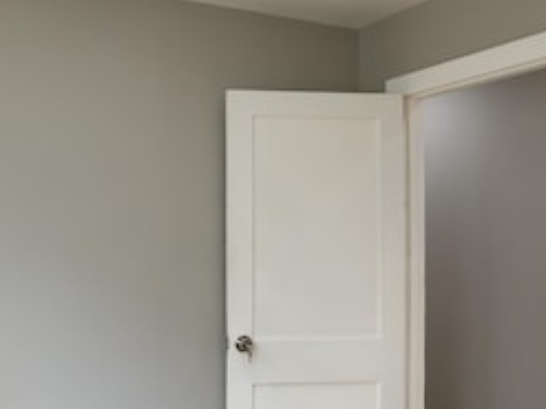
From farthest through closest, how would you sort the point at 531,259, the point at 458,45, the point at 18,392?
the point at 531,259 > the point at 458,45 > the point at 18,392

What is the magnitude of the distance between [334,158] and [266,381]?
3.28ft

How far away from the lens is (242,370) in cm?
324

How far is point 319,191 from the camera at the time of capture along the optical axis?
340 cm

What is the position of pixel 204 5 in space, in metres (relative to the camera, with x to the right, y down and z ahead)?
(-0.31, -0.86, 3.39)

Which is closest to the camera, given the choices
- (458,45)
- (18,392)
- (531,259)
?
(18,392)

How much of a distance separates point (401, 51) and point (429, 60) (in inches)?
7.6

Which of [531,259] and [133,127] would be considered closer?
[133,127]

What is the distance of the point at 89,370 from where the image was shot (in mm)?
2973

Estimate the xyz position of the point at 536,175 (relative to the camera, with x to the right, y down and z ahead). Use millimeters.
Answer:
(1298, -133, 4257)

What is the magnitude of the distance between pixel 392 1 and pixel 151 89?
3.66 feet

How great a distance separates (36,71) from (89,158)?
1.30ft

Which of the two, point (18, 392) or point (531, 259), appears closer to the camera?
point (18, 392)

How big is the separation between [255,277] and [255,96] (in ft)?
2.52

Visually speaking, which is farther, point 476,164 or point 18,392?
point 476,164

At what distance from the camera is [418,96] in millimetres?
3585

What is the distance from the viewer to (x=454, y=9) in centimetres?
340

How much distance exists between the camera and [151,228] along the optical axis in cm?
317

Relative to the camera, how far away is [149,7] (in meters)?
3.24

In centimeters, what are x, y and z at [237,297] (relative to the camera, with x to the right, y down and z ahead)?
(-16, 39, 326)

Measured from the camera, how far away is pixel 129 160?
3137 millimetres

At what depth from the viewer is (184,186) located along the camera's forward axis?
3.27 meters

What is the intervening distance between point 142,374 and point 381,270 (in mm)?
1133
